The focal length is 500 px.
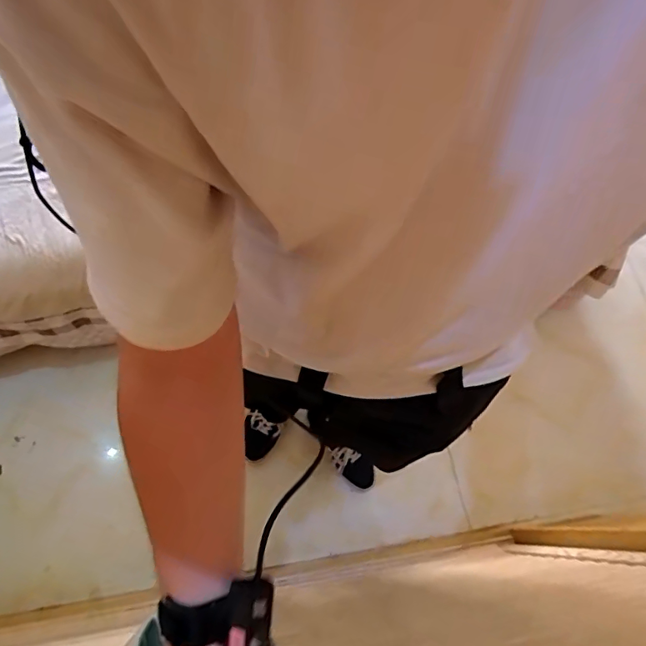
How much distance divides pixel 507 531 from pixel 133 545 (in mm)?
985

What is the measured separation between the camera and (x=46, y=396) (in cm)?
129.5

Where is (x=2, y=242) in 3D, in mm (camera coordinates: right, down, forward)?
(-689, -171, 992)

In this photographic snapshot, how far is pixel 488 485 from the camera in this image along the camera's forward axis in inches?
56.96

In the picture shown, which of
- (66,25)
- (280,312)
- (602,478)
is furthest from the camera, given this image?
(602,478)

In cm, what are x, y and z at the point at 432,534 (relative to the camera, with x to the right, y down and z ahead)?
(28.0, 58.0, 138.8)

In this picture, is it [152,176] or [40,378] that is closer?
[152,176]

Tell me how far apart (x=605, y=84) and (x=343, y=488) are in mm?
1235

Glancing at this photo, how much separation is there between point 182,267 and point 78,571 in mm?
1232

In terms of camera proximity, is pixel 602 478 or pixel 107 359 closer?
pixel 107 359

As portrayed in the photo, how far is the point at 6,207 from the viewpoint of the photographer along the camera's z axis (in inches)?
40.07

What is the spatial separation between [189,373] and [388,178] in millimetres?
193

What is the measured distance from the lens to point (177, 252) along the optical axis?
28.4 centimetres

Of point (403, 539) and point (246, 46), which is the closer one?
point (246, 46)

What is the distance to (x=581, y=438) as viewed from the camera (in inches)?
59.99

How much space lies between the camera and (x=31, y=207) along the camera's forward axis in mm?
1034

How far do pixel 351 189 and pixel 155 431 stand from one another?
21.5 centimetres

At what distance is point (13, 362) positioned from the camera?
1.24m

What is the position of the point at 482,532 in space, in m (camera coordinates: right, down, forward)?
(0.403, 0.559, 1.375)

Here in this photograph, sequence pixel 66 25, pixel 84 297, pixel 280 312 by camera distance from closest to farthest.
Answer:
pixel 66 25
pixel 280 312
pixel 84 297

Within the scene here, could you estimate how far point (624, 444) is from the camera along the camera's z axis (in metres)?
1.53

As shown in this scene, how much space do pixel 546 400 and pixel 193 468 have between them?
1.39m

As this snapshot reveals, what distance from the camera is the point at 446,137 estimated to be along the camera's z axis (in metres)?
0.25
